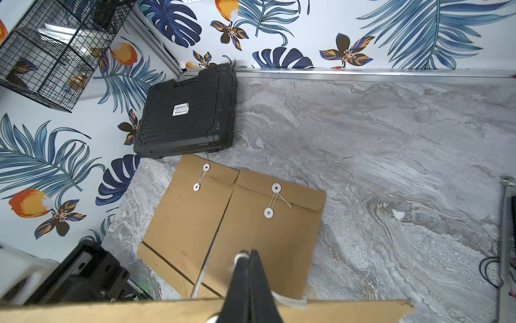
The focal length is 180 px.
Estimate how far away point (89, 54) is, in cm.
43.9
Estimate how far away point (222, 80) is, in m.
0.59
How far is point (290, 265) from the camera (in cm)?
41.1
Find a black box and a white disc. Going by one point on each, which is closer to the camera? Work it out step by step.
Black box: at (187, 122), depth ~ 57.7 cm
White disc: at (267, 212), depth ~ 46.9 cm
Comparison: 46.9 < 57.7
Closer to the camera: white disc
